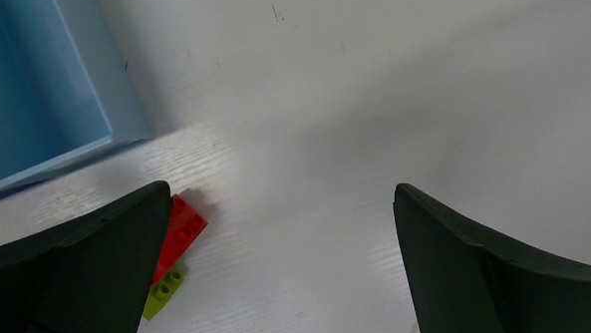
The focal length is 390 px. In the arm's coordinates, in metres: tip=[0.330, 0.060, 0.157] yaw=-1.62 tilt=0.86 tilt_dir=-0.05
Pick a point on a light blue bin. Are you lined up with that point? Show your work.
Light blue bin: pixel (53, 104)
Where the gripper would land if lowered straight down: (289, 166)
Offset right in the picture ≈ -0.170 m
Offset up in the picture ≈ 0.046 m
Picture right, in the arm's axes = (cos(yaw), sin(yaw)) = (cos(-1.62), sin(-1.62)) = (-0.049, -0.999)
Picture up, in the arm's axes = (-sin(yaw), cos(yaw)) = (0.999, -0.049)
Move = offset right × picture right + offset up × picture up = -0.170 × (-0.049, -0.999) + 0.046 × (0.999, -0.049) = (0.054, 0.168) m
New position = tip + move = (0.330, 0.060) + (0.054, 0.168) = (0.384, 0.228) m
Length of the move = √(0.054² + 0.168²) = 0.176 m
Lined up (within 0.02 m)? 0.176 ≥ 0.02, so no
